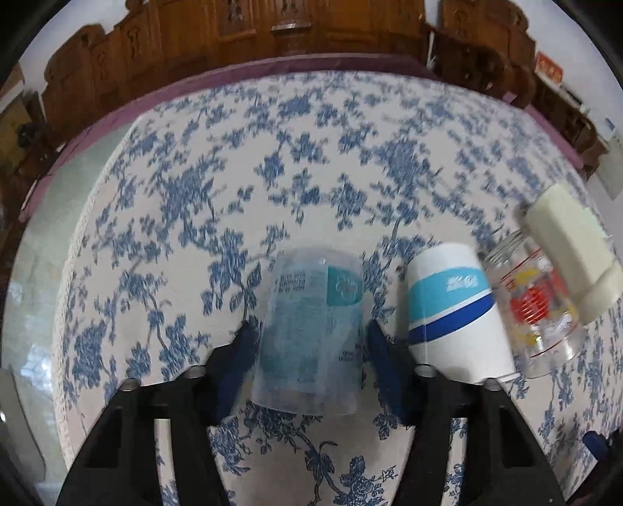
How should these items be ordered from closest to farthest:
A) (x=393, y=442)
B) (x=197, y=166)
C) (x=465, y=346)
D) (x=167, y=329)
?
(x=465, y=346)
(x=393, y=442)
(x=167, y=329)
(x=197, y=166)

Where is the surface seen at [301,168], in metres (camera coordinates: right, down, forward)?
(-0.009, -0.095, 0.223)

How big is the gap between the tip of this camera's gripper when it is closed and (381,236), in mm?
99

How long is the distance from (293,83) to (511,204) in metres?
0.38

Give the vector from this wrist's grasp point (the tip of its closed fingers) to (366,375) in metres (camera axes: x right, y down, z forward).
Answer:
(0.037, 0.038, 0.011)

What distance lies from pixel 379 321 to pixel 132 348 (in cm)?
19.9

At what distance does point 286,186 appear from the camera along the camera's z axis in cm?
21.3

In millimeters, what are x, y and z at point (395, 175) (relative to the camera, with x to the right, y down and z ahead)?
(85, -89, 218)

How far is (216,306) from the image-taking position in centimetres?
16.6

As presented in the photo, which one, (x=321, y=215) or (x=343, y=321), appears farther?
(x=321, y=215)

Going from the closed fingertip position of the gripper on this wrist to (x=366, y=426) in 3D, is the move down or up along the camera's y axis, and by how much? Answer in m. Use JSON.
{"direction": "down", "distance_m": 0.071}

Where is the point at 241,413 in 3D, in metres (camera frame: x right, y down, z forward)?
(-0.046, 0.100, 0.133)

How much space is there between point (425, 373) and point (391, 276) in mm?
107

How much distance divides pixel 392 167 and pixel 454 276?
150mm

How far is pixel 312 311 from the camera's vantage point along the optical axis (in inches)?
4.21

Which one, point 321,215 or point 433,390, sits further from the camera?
point 321,215

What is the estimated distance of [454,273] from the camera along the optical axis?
118 millimetres

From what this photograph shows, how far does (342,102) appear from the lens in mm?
286

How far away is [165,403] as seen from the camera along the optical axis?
0.06 m

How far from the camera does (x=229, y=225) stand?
19.6 cm

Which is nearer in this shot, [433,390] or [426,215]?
[433,390]

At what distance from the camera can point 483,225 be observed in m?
0.19

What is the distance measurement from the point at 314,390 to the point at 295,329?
29 mm

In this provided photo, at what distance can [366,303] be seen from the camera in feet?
0.54

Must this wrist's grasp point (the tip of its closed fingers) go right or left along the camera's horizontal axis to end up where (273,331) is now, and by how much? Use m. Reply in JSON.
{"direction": "left", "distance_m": 0.018}

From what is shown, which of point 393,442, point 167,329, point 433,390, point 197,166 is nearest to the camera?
point 433,390

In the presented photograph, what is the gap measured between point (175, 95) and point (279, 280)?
93.0 centimetres
